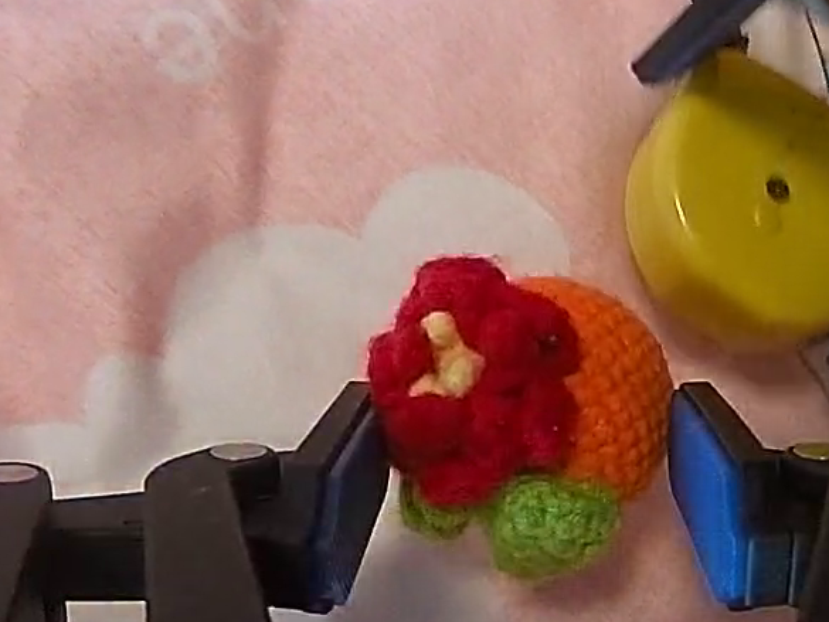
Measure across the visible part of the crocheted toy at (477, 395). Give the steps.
Physical span ~ 4.7 cm
Edges: (370, 345), (652, 479)
Span in the image = sqrt((652 - 370)**2 + (479 - 345)**2) = 312 px
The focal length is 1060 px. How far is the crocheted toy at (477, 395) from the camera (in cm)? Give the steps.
Depth = focal length * physical span / span in the image = 1060 * 4.7 / 312 = 16.0 cm
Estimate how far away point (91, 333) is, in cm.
20.9
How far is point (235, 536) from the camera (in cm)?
8.9
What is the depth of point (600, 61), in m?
0.249
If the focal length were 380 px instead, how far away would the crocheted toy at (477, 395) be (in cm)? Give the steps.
Depth = focal length * physical span / span in the image = 380 * 4.7 / 312 = 5.7 cm
